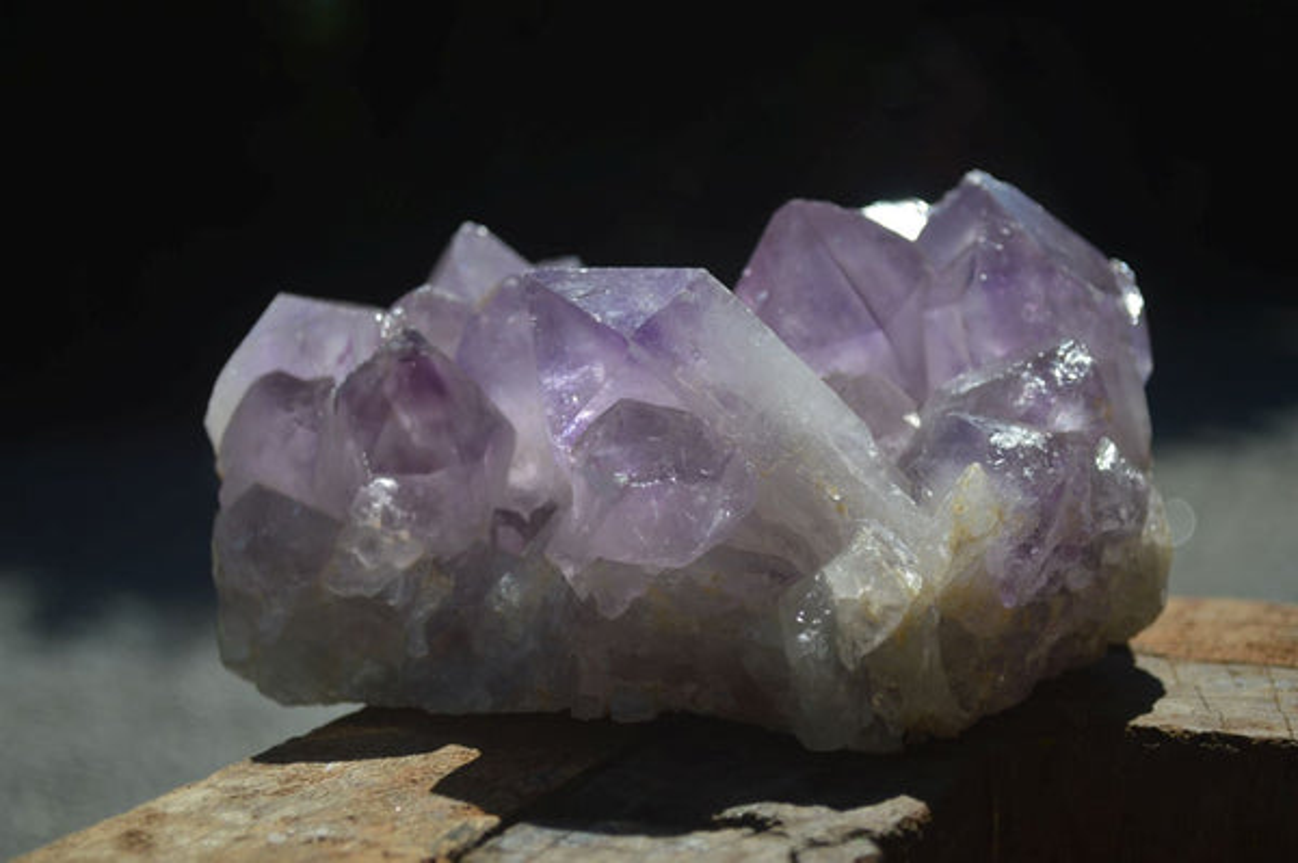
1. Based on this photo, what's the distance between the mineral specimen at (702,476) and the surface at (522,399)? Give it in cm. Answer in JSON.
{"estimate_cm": 4.0}
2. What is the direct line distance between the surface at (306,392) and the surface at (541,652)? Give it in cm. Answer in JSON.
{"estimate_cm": 5.3}
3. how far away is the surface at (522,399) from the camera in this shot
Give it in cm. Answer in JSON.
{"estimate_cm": 30.4}
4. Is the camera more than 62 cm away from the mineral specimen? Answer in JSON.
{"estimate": false}
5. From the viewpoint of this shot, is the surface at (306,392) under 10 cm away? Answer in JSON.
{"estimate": false}
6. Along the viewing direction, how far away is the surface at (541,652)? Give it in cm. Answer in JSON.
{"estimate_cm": 28.9}
